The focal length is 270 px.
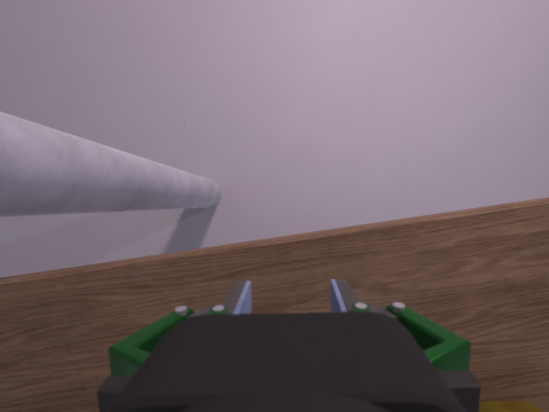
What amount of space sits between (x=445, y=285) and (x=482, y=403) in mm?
100

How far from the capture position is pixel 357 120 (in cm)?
86.2

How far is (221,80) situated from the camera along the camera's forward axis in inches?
34.65

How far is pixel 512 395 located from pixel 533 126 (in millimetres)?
998

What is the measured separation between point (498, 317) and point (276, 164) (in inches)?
28.44

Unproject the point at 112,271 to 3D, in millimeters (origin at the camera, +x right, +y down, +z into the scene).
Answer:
(-127, 52, 224)

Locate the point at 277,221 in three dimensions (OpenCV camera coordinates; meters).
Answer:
(0.011, 0.050, 0.876)

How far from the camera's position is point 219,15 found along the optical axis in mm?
879

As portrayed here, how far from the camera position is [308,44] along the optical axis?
0.867m

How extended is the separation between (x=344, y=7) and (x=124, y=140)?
822 mm

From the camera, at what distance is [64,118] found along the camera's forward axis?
90.2 cm

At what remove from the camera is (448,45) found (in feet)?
2.782

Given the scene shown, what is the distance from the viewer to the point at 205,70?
882 mm

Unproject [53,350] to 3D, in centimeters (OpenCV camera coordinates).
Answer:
(-17.3, 11.4, 22.6)

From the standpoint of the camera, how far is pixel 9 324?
0.228 metres

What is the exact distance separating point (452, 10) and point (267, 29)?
605 mm

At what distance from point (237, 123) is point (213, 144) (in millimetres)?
103

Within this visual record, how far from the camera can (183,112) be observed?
34.88 inches
